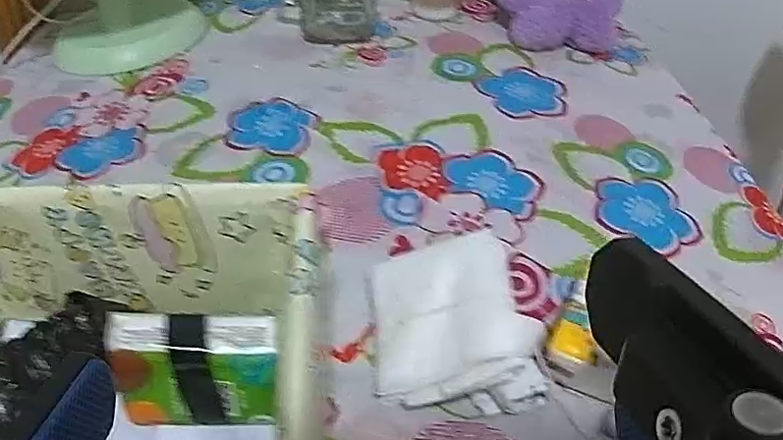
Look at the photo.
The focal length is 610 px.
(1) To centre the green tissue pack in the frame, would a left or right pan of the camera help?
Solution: Left.
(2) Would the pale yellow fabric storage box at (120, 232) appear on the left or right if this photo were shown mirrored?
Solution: Right.
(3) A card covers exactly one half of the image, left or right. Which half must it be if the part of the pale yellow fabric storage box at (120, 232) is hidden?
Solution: Left.
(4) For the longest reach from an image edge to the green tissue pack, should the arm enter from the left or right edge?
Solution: Right.
